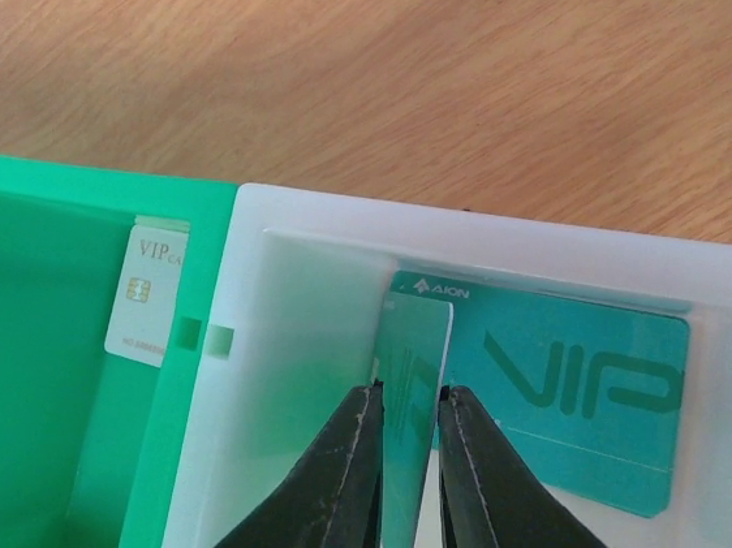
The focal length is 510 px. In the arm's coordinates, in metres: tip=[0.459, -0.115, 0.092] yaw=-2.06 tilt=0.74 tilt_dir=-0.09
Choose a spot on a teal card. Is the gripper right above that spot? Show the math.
Teal card: pixel (580, 379)
Going straight down, the gripper lands at: (409, 413)
Offset right in the picture ≈ 0.029 m
Offset up in the picture ≈ 0.003 m
Picture right, in the arm's axes = (cos(yaw), sin(yaw)) = (cos(-2.06), sin(-2.06)) = (-0.470, -0.883)
Picture up, in the arm's axes = (-sin(yaw), cos(yaw)) = (0.883, -0.470)
Move = offset right * picture right + offset up * picture up = 0.029 * (-0.470, -0.883) + 0.003 * (0.883, -0.470) = (-0.011, -0.027) m
Goal = tip + move = (0.459, -0.115) + (-0.011, -0.027) = (0.448, -0.142) m
Distance to move = sqrt((-0.011)^2 + (-0.027)^2) = 0.029 m
Lined up (within 0.02 m)? 0.029 >= 0.02, so no
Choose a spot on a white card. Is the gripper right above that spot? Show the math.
White card: pixel (151, 274)
Going straight down, the gripper lands at: (409, 413)
Offset right in the picture ≈ -0.133 m
Offset up in the picture ≈ 0.040 m
Picture right, in the arm's axes = (cos(yaw), sin(yaw)) = (cos(-2.06), sin(-2.06)) = (-0.470, -0.883)
Picture up, in the arm's axes = (-sin(yaw), cos(yaw)) = (0.883, -0.470)
Move = offset right * picture right + offset up * picture up = -0.133 * (-0.470, -0.883) + 0.040 * (0.883, -0.470) = (0.098, 0.099) m
Goal = tip + move = (0.459, -0.115) + (0.098, 0.099) = (0.557, -0.016) m
Distance to move = sqrt(0.098^2 + 0.099^2) = 0.139 m
Lined up (within 0.02 m)? 0.139 >= 0.02, so no
